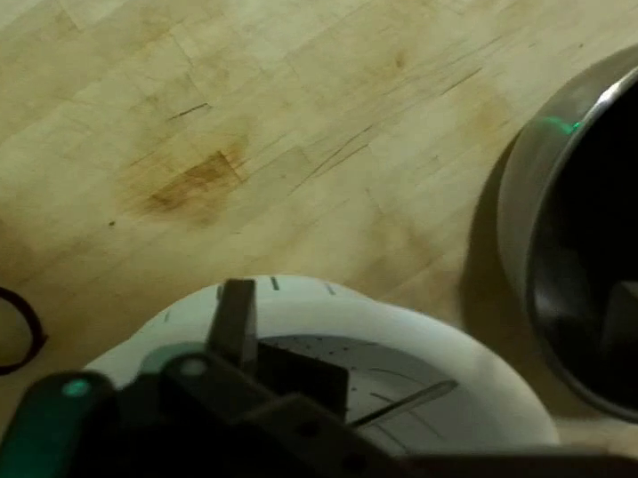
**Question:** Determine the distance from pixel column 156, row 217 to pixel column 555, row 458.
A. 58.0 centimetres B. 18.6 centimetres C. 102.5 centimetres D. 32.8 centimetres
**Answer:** D

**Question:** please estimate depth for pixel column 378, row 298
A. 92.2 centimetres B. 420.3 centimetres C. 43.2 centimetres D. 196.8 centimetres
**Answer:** C

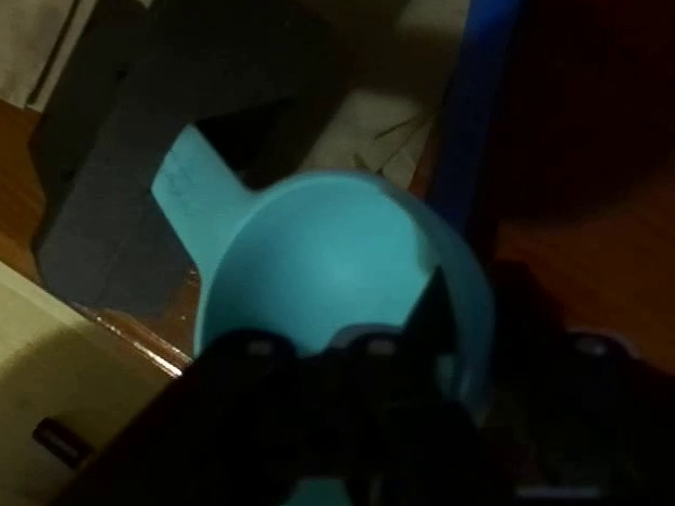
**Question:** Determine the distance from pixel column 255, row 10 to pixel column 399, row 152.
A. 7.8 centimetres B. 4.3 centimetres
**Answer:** A

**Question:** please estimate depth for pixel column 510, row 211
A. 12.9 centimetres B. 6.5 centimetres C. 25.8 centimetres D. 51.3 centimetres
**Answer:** C

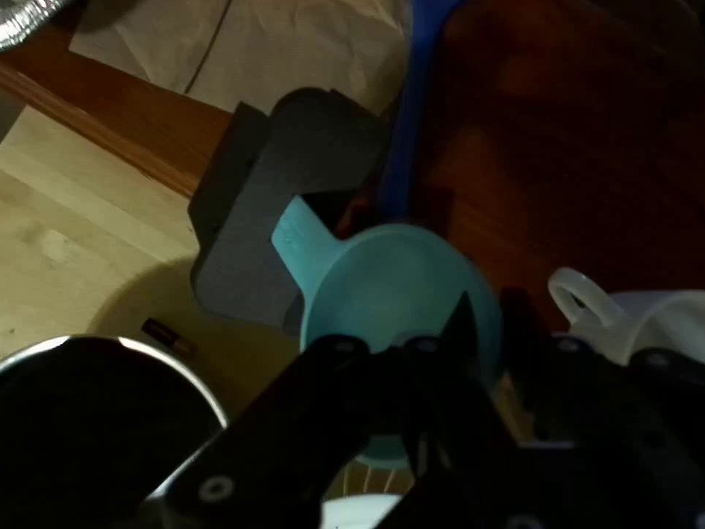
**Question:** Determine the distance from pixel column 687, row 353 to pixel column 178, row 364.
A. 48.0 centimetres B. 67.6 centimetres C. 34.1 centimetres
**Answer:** C

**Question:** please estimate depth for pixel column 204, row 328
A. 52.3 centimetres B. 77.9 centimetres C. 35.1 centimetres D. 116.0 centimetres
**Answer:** A

